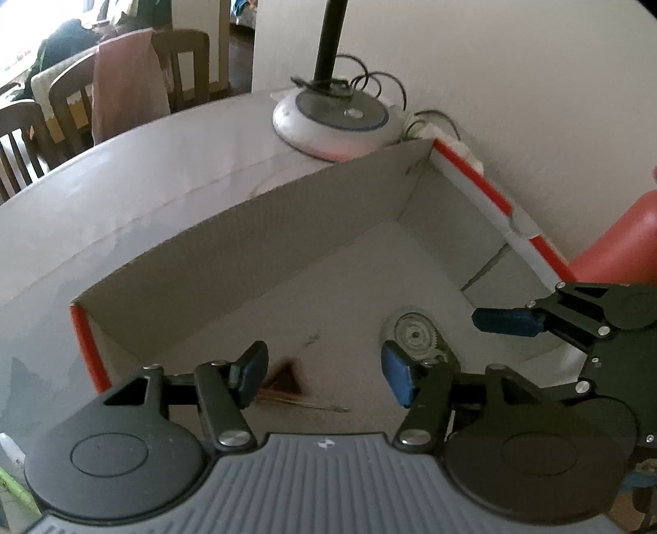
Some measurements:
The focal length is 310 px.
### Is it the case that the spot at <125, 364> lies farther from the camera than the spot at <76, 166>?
No.

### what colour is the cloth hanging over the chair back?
pink

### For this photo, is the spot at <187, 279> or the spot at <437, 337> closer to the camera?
The spot at <187, 279> is closer to the camera.

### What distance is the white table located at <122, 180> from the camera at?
That's 10.9 inches.

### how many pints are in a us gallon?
8 pints

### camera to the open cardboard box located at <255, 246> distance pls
Roughly 7.2 inches from the viewpoint.

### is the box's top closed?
no, it's open

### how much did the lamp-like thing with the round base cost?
can't tell from the photo

